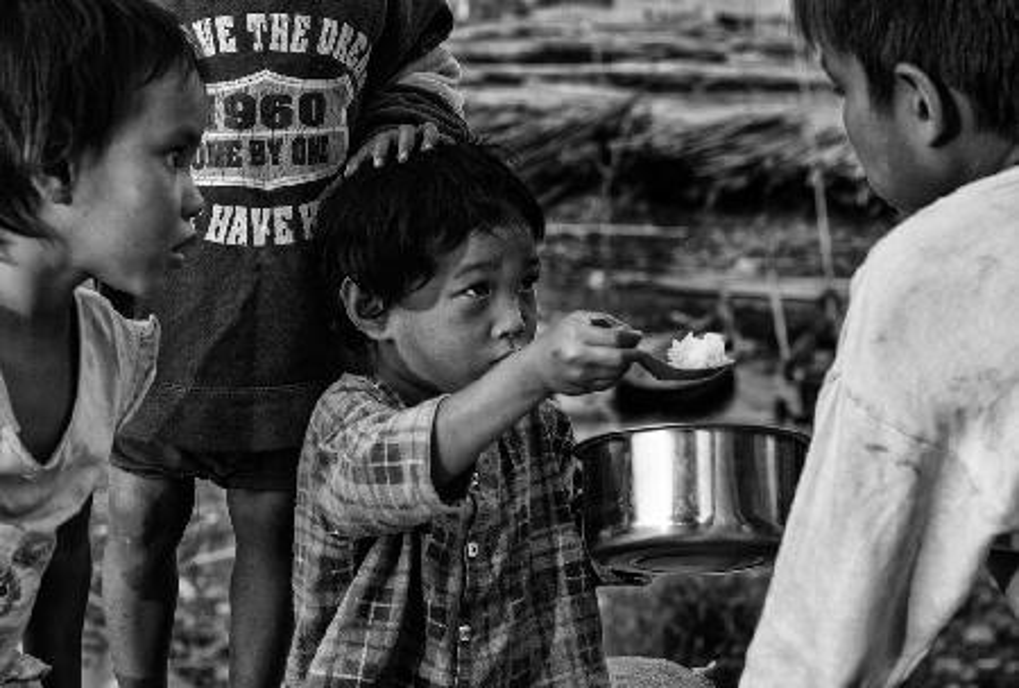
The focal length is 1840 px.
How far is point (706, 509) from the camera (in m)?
2.742
